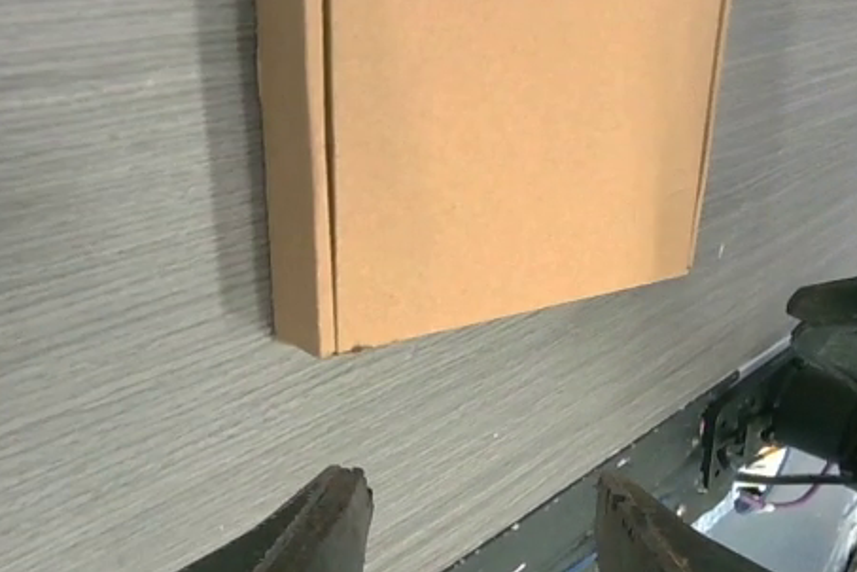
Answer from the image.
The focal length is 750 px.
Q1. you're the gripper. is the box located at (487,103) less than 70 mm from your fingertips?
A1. No.

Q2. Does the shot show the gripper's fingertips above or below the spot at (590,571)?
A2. Above.

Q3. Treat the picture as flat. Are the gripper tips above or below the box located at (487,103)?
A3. Below.

